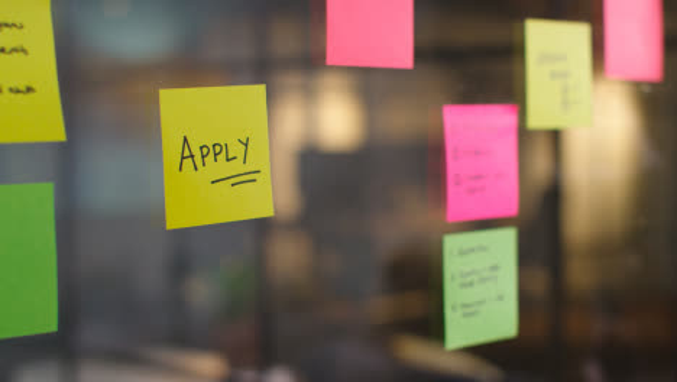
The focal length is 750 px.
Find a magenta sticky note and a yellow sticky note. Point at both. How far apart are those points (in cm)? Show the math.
Magenta sticky note: at (482, 161), depth ≈ 50.0 cm
Yellow sticky note: at (216, 155), depth ≈ 41.9 cm
Offset in the image plane ≈ 16.4 cm
Depth offset = 50.0 - 41.9 = 8.1 cm
Straight-line distance = √(offset in the image plane² + depth offset²) = √(16.4² + 8.1²) = 18.3 cm
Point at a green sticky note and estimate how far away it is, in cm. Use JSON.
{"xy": [480, 287], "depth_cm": 50.2}
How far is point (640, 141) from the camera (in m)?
0.642
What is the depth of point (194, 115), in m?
0.412
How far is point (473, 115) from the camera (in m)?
0.493
